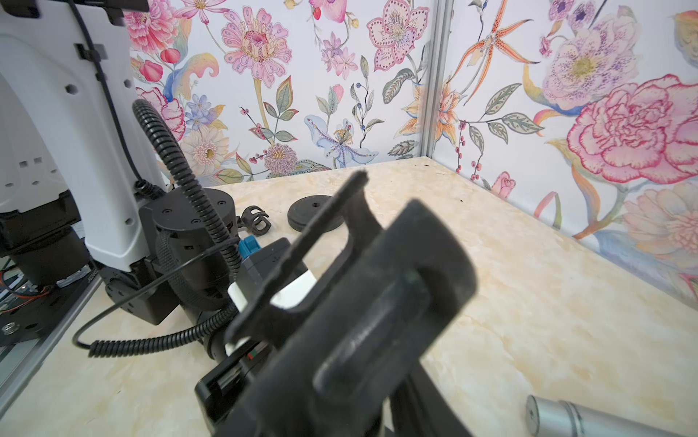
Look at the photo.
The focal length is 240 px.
fingertips—the black disc distance?
[A] 39.6 centimeters
[B] 82.6 centimeters
[C] 172.0 centimeters
A
